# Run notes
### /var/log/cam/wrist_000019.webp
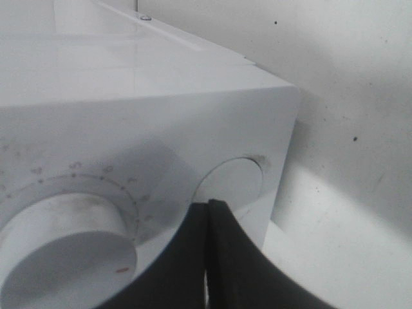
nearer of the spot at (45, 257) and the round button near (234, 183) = the spot at (45, 257)
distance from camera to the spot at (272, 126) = 0.129 m
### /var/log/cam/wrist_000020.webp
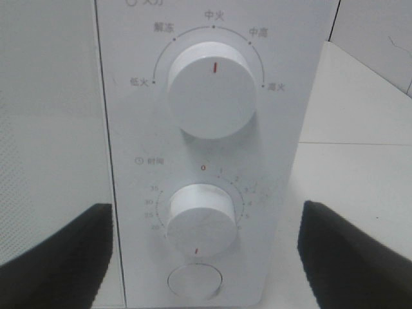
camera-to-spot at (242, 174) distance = 0.170 m
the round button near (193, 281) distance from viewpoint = 0.214 m
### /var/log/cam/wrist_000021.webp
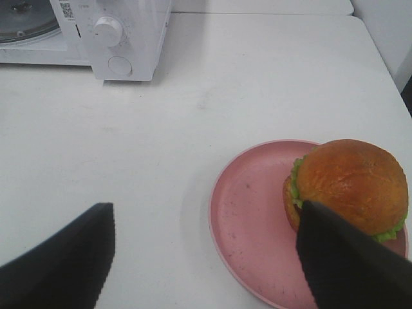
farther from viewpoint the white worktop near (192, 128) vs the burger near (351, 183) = the white worktop
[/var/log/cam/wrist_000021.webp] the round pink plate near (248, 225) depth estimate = 0.369 m
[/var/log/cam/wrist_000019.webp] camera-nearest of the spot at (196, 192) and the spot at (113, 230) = the spot at (113, 230)
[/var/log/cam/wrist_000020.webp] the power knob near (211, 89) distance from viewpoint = 0.127 m
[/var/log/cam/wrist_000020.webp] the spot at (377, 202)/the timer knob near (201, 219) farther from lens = the spot at (377, 202)
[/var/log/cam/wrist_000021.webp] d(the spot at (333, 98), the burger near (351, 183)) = 0.275 m
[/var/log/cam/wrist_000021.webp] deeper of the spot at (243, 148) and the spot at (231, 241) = the spot at (243, 148)
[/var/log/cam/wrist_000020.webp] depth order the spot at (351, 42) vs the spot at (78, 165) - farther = the spot at (351, 42)
